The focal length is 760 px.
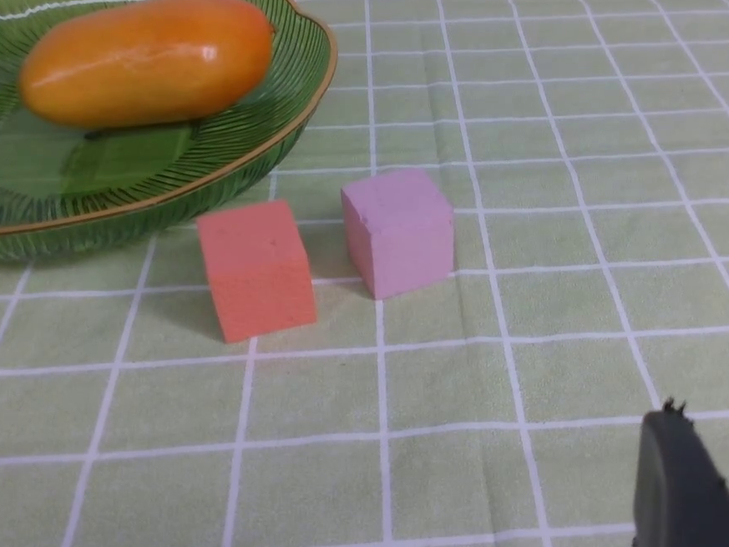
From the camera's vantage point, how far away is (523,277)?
31.1 centimetres

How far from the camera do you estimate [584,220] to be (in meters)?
0.335

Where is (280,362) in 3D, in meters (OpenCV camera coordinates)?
(-0.031, 0.033, 0.286)

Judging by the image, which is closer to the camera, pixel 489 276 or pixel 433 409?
pixel 433 409

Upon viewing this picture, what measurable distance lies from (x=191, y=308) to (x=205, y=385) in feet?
0.135

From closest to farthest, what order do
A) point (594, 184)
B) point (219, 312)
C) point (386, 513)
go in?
point (386, 513) < point (219, 312) < point (594, 184)

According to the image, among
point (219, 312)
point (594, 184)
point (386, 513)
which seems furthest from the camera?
point (594, 184)

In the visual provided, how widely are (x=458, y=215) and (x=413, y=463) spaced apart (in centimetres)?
13.3

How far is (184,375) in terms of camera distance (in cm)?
28.5

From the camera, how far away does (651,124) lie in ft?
1.274

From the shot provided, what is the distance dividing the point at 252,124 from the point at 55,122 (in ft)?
0.297

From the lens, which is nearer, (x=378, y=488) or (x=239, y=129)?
(x=378, y=488)

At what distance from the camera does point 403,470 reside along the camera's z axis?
0.813 feet

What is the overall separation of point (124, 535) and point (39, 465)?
0.141 feet

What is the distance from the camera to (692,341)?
280 mm

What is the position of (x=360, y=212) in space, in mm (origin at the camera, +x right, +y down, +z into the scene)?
(-2, -23, 292)

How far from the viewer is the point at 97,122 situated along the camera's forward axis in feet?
1.246

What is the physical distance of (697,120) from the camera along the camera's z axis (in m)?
0.389

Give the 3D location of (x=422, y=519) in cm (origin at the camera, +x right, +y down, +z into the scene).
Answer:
(1.8, 7.7, 23.4)

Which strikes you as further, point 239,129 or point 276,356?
point 239,129

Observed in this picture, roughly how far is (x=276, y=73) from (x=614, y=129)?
0.589ft

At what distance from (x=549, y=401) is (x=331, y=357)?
0.268 feet

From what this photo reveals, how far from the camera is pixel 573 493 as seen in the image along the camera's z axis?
0.778 feet
